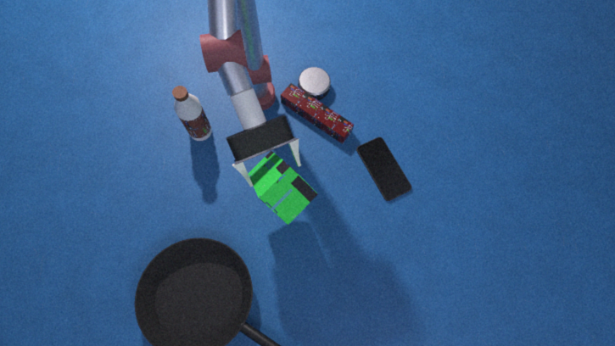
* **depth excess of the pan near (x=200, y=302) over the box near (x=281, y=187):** 209 millimetres
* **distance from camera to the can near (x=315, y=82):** 962 millimetres
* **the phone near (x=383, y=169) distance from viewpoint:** 914 millimetres
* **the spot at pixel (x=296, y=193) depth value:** 599 millimetres
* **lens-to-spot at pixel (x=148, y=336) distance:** 741 millimetres
